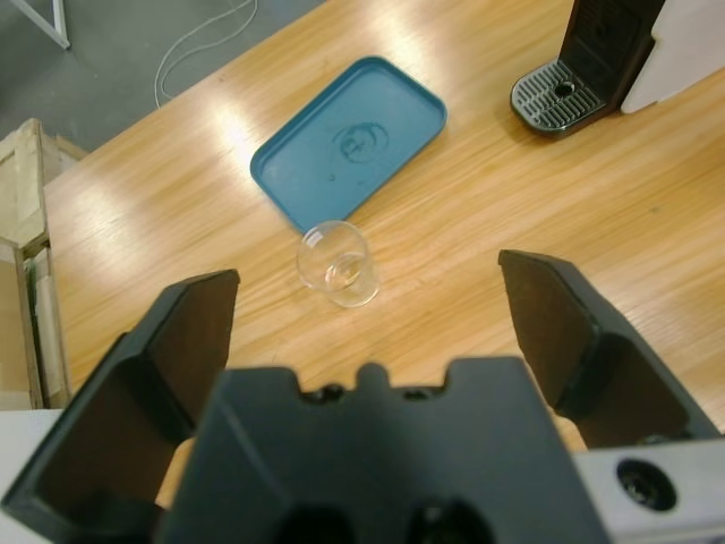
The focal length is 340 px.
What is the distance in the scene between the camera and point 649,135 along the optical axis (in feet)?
1.168

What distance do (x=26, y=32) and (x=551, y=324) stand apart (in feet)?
12.758

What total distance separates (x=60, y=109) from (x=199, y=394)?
9.078 feet

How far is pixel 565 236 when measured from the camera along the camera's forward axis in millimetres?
352

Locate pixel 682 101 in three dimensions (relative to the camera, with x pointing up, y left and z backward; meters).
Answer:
(0.211, -0.342, -0.356)

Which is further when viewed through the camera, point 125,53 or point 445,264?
point 125,53

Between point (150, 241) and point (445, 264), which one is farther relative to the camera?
point (150, 241)

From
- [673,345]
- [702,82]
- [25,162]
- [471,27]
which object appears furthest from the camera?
[25,162]

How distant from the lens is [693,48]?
11.64 inches

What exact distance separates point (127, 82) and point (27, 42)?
135.2 cm

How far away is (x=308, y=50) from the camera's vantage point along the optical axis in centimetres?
49.8

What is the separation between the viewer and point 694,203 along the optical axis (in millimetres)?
330

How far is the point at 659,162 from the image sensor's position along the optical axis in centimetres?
34.7

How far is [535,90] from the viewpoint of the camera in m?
0.371

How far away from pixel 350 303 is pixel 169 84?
1.990 m

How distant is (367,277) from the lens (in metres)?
0.375

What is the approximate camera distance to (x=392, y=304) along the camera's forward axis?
0.378 metres

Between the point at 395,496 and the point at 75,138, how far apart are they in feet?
8.350

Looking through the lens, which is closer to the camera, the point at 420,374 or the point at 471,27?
the point at 420,374

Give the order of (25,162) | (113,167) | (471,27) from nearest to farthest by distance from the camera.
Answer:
(471,27)
(113,167)
(25,162)

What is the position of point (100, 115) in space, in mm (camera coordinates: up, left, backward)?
(972, 1467, -1796)

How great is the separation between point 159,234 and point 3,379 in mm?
434

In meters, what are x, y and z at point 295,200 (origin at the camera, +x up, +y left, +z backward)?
(0.123, 0.098, -0.439)
